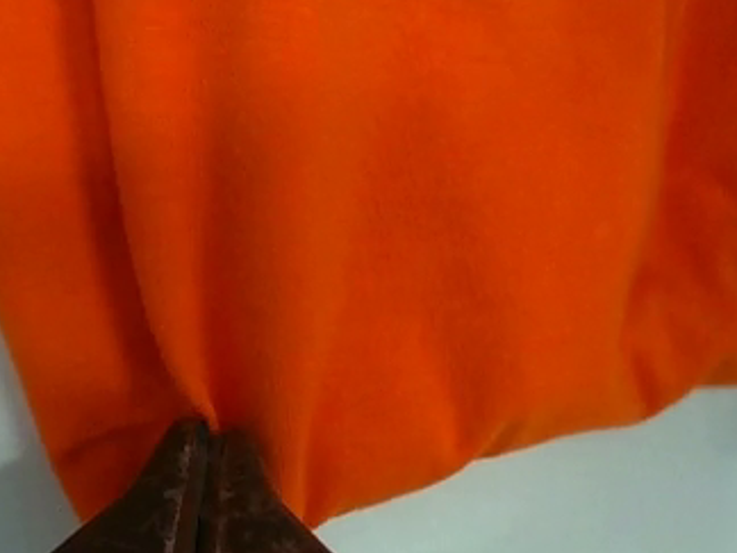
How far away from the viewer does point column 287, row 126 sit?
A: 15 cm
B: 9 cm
A
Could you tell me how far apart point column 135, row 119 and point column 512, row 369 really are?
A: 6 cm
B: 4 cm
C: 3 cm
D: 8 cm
D
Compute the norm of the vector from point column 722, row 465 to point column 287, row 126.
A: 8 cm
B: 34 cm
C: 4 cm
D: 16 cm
D
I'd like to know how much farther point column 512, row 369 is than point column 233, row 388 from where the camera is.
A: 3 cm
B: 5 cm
A
